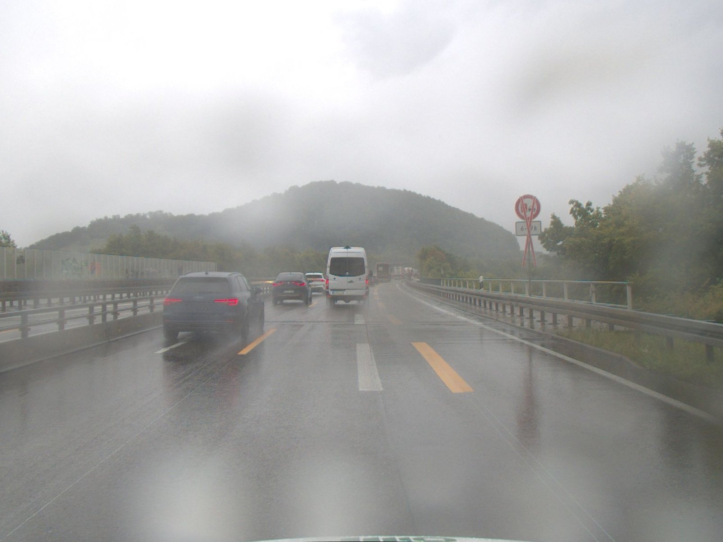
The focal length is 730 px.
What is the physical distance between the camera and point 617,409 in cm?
2071

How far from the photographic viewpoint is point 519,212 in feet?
70.8

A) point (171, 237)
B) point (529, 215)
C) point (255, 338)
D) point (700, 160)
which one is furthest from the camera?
point (700, 160)

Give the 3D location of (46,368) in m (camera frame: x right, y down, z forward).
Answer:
(-5.04, 1.49, 11.65)

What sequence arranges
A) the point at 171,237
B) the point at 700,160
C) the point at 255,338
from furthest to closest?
the point at 700,160 → the point at 255,338 → the point at 171,237

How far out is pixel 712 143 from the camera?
3021cm

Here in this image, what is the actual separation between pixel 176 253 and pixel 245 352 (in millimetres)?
2563

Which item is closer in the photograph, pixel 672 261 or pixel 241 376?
pixel 241 376

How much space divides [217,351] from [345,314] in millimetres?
18709

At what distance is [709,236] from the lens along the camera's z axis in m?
28.3

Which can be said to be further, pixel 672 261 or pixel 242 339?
pixel 672 261

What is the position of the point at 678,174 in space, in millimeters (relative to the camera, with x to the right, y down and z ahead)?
(13514, -3919, 31061)

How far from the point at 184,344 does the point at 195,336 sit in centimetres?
67

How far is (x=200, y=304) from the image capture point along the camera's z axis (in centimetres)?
1456

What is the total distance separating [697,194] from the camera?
2909cm

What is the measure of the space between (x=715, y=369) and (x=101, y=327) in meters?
11.3

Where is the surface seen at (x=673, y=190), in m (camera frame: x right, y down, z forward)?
(13.56, -3.32, 31.74)

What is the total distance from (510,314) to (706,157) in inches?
608

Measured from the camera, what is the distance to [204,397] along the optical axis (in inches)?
570

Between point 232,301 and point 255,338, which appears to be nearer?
point 232,301

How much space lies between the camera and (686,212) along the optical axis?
1125 inches

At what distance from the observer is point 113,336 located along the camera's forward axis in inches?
617

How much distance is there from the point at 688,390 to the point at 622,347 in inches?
78.9
